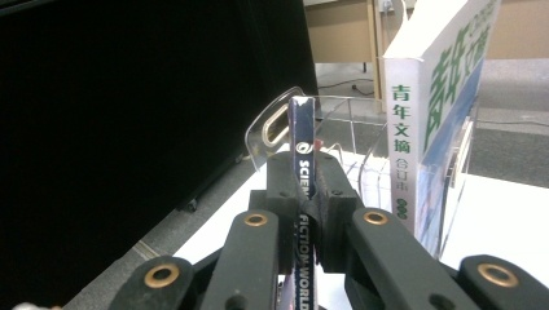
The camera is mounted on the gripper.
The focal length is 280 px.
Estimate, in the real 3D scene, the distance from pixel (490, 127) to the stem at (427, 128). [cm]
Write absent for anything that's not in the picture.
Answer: absent
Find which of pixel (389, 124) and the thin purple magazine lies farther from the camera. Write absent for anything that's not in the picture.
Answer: pixel (389, 124)
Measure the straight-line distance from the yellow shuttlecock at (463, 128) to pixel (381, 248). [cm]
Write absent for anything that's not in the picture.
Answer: absent
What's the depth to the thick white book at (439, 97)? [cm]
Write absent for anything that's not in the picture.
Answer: ~17.7 cm
